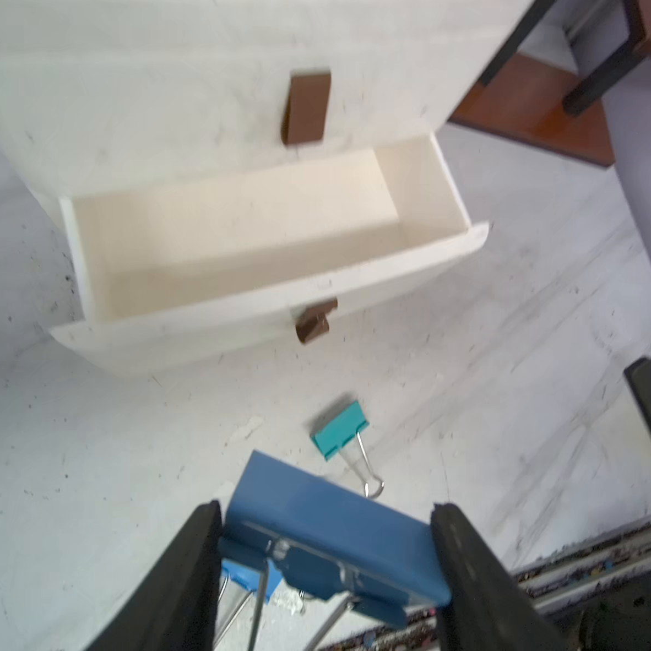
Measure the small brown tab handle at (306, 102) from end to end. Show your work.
Physical size: about 3.3 cm
Edges: (301, 144), (310, 74)
Size in the image = sqrt((310 - 301)^2 + (144 - 74)^2) = 71 px
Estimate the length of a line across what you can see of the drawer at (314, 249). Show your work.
Physical size: about 24.9 cm
Edges: (79, 290), (470, 222)
Size in the image = sqrt((470 - 79)^2 + (290 - 222)^2) = 397 px
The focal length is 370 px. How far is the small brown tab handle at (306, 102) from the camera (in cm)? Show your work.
Distance = focal length * physical size / size in the image = 370 * 3.3 / 71 = 17.2 cm
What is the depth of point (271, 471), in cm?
9.1
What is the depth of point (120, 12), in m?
0.111
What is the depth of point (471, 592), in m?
0.070
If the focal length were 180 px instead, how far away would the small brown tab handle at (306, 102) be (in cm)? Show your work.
Distance = focal length * physical size / size in the image = 180 * 3.3 / 71 = 8.4 cm
